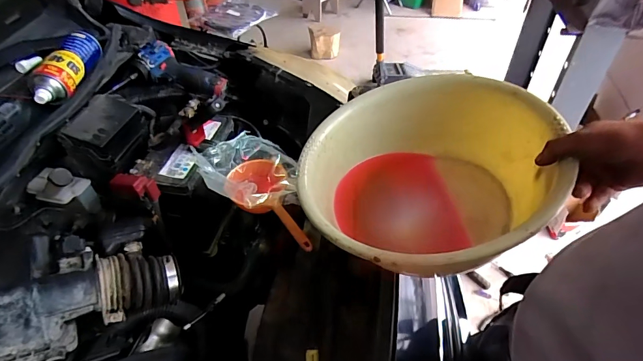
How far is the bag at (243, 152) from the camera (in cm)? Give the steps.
Edges: (197, 169), (297, 169)
True size: about 17.8 cm
Size in the image = 297 - 197 = 100 px
Focal length: about 380 px
Distance from the camera = focal length * true size / size in the image = 380 * 17.8 / 100 = 67.6 cm
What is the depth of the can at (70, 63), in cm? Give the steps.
Edges: (96, 38), (34, 100)
True size: about 16.1 cm
Size in the image = sqrt((96 - 34)^2 + (100 - 38)^2) = 88 px
Distance from the camera = focal length * true size / size in the image = 380 * 16.1 / 88 = 69.5 cm
